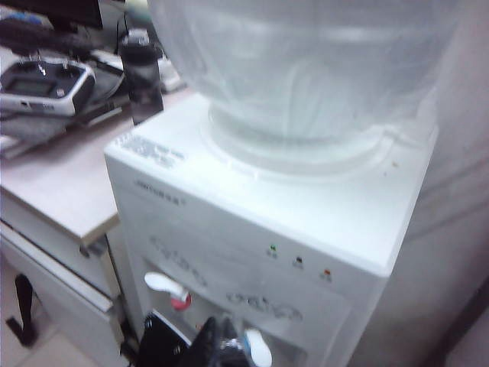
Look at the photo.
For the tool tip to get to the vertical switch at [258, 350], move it 16 millimetres to the right, 256 millimetres down and 156 millimetres forward.
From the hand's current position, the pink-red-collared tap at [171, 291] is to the left.
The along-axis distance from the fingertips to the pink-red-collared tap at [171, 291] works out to 226 millimetres.
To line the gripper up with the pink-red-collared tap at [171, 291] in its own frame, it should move 89 millimetres to the left and 252 millimetres down.
